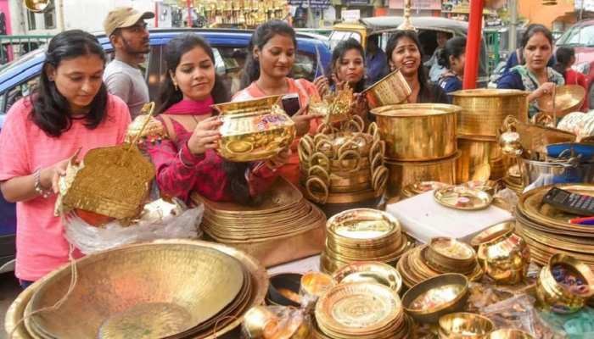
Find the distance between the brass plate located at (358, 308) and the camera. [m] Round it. 1.98 m
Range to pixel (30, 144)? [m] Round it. 2.57 m
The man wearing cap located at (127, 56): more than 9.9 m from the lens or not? no
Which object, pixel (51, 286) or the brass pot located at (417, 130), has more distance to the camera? the brass pot located at (417, 130)
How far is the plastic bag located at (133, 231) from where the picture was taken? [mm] 2417 mm
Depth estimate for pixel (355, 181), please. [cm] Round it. 268 cm
